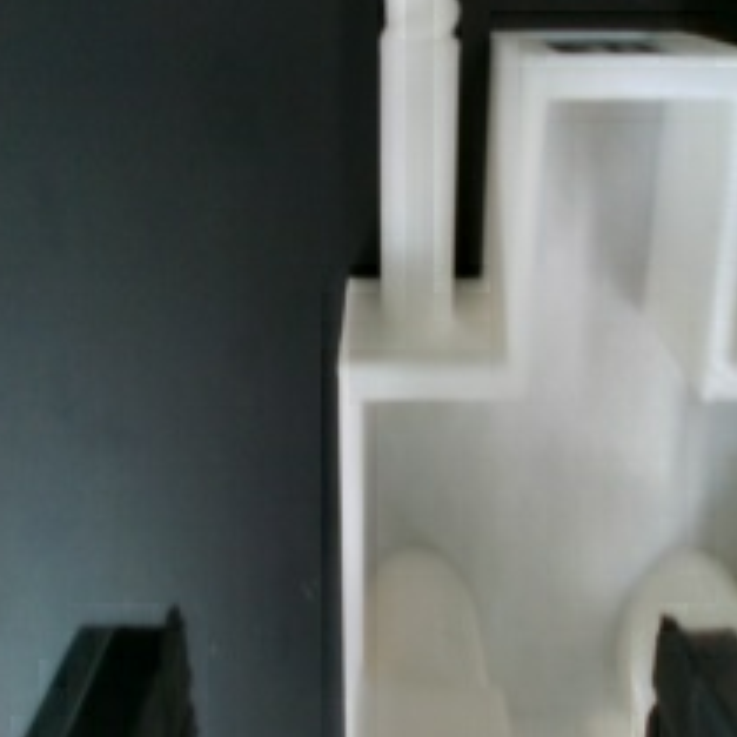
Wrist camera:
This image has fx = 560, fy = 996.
Can you tell how far the spot at pixel (118, 372) is from the camera? Tell me briefly.

The camera is 13.6 cm from the spot at pixel (118, 372).

Can you tell how far the spot at pixel (269, 22) is from the camera? Tell me briefly.

The camera is 11.9 cm from the spot at pixel (269, 22).

Can you tell how far the spot at pixel (421, 728) is from the camera? Tell me briefly.

The camera is 10.9 cm from the spot at pixel (421, 728).

Can you tell how far the spot at pixel (40, 675) is from the camera? Tell me briefly.

The camera is 15.5 cm from the spot at pixel (40, 675).

Can you tell how far the spot at pixel (618, 319) is from the camera? Tell me briefly.

The camera is 12.9 cm from the spot at pixel (618, 319).

Can you tell how far the spot at pixel (601, 735) is from the camera? Tell me briefly.

The camera is 15.2 cm from the spot at pixel (601, 735).

In this image, is the spot at pixel (118, 431) over 9.6 cm away from the camera? (yes/no)

Yes.

how far between the spot at pixel (118, 431) and the spot at pixel (601, 735)
Tell me briefly.

Approximately 13.5 cm.

